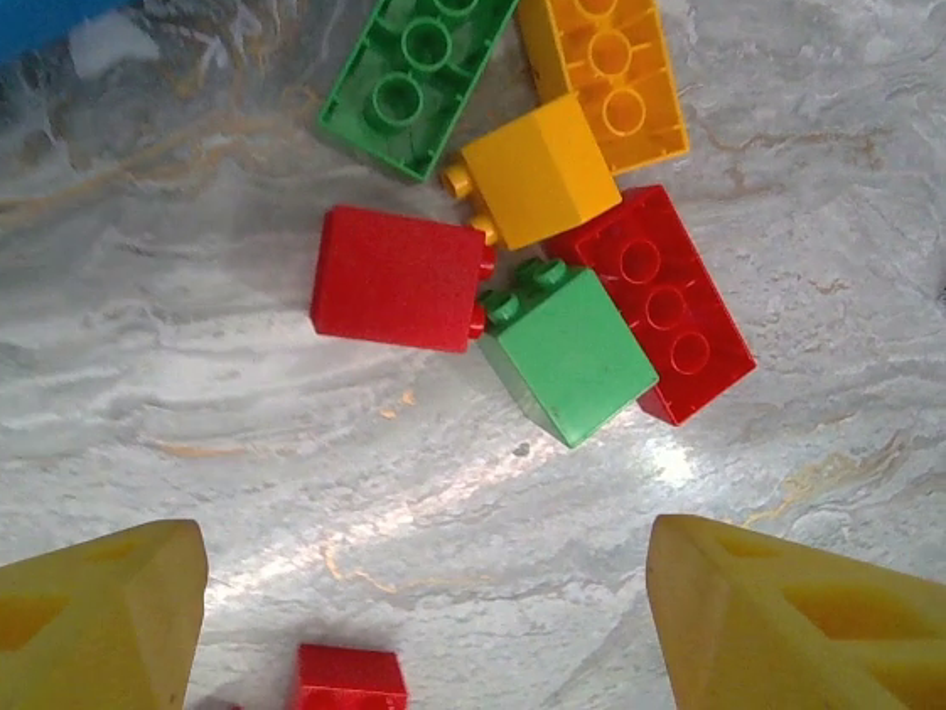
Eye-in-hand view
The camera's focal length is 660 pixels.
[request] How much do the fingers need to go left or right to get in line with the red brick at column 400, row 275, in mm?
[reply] Around 6 mm to the left.
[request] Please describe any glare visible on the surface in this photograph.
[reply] Bright, shiny reflections of light
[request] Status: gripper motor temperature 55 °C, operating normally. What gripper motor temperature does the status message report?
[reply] 55 °C
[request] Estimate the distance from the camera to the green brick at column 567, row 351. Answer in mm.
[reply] Roughly 174 mm from the viewpoint.
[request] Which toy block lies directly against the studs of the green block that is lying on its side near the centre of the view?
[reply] A red block lying on its side is next to the studs of that green block.
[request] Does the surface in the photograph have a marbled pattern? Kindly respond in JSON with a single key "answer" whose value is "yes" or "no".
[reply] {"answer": "yes"}
